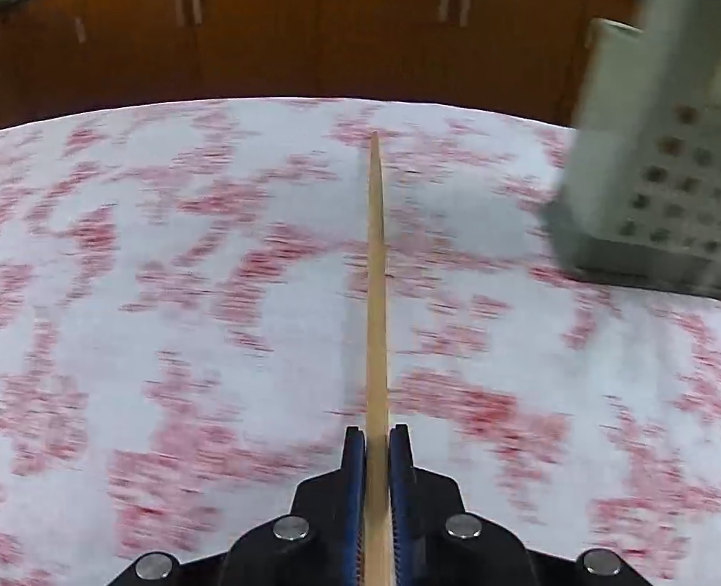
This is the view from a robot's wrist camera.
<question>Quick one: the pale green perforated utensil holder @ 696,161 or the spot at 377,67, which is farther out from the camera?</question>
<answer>The spot at 377,67</answer>
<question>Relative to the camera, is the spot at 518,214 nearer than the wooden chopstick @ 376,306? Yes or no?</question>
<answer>No</answer>
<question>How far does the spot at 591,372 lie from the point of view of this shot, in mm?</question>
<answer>150 mm</answer>
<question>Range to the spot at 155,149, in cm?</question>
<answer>24.2 cm</answer>
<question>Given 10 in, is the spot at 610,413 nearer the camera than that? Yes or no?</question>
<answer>Yes</answer>
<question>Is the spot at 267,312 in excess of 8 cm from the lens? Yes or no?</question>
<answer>Yes</answer>
